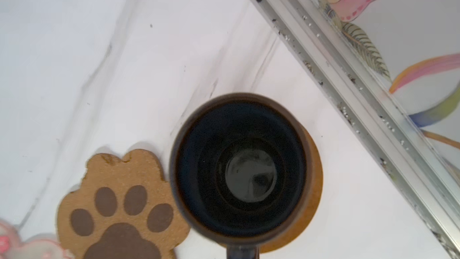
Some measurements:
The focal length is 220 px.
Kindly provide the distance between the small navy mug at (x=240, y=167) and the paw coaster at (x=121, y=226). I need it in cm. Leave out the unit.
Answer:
11.0
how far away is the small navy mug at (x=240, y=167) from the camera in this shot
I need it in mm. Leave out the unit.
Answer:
176
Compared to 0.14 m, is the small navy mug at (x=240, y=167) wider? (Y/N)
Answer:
N
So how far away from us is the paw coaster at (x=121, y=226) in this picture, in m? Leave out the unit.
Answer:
0.186
